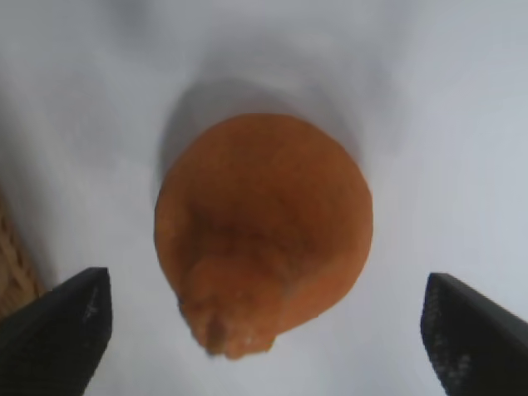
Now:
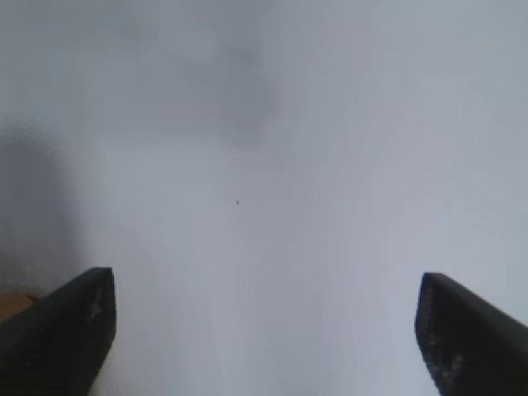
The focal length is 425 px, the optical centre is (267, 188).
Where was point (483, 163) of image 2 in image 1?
out of view
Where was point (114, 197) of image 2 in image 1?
out of view
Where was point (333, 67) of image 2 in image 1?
out of view
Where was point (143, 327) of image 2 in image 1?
[93, 148]
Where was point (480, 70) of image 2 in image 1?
out of view
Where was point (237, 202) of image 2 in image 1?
out of view
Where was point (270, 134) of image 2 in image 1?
out of view
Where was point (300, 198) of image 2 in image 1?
out of view
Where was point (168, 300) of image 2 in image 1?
[124, 101]
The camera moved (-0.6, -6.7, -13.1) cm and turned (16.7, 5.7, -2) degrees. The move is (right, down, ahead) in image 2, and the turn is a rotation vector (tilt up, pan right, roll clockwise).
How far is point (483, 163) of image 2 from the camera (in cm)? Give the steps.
In image 1: out of view, so can't triangulate
Estimated depth ~ 28.6 cm
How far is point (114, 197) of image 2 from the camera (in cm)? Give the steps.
In image 1: out of view, so can't triangulate
Estimated depth ~ 30.5 cm
